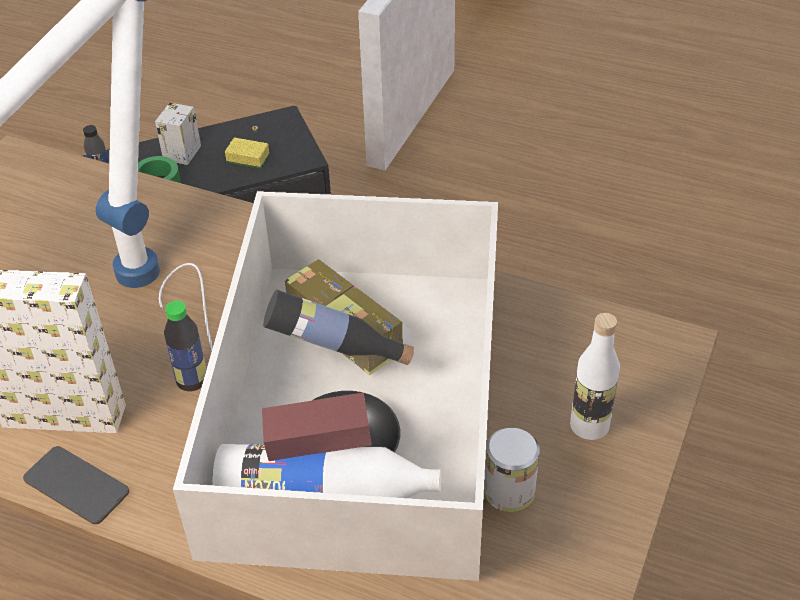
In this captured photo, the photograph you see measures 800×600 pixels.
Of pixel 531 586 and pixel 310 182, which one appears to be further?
pixel 310 182

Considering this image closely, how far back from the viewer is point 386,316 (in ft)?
5.91

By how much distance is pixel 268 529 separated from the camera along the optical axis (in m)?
1.51

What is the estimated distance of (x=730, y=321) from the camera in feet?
9.96

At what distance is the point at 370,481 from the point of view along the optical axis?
1.53 meters

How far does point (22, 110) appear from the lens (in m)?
3.78

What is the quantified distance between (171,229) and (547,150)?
177.1cm

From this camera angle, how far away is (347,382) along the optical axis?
5.921 feet

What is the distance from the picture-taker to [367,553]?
5.017ft

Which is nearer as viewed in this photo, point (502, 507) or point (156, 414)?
point (502, 507)

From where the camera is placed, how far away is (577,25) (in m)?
4.08

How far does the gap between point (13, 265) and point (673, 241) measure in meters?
1.94

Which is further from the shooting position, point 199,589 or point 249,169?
point 249,169

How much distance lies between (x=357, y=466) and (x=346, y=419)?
6.6 centimetres

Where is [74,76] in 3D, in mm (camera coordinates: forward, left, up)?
(3918, 1126, 773)

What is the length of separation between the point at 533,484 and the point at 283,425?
1.193ft

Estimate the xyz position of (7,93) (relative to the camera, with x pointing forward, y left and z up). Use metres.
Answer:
(1.637, 0.568, 0.299)
